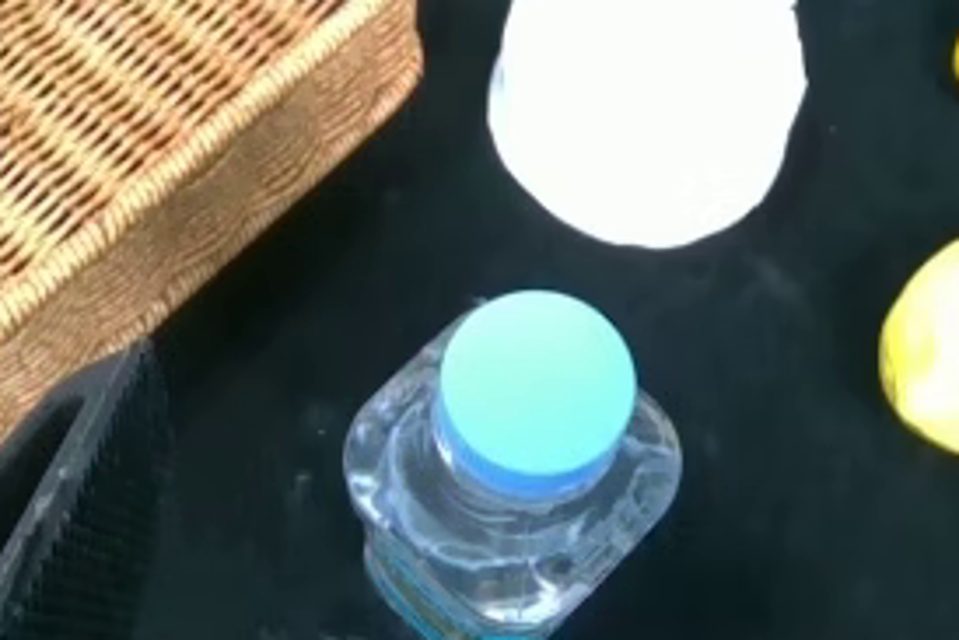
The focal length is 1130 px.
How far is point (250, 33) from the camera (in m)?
0.366
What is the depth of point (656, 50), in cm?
35.5
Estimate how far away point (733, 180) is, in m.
0.359
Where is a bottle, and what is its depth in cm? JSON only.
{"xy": [509, 445], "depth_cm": 17.6}
